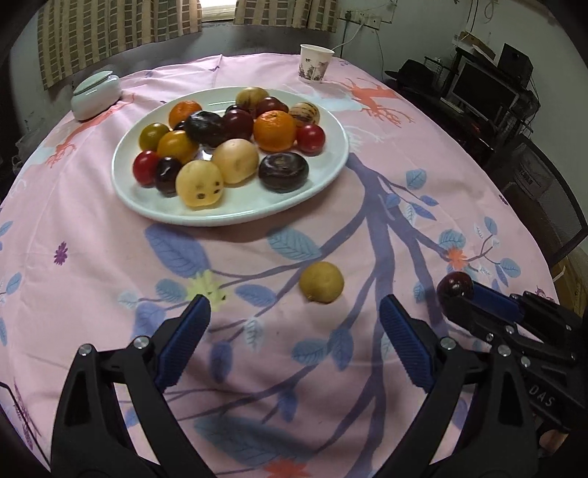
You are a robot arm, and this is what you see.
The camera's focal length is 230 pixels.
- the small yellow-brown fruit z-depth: 14 cm.
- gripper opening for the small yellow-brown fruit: 3 cm.
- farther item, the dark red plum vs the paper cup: The paper cup.
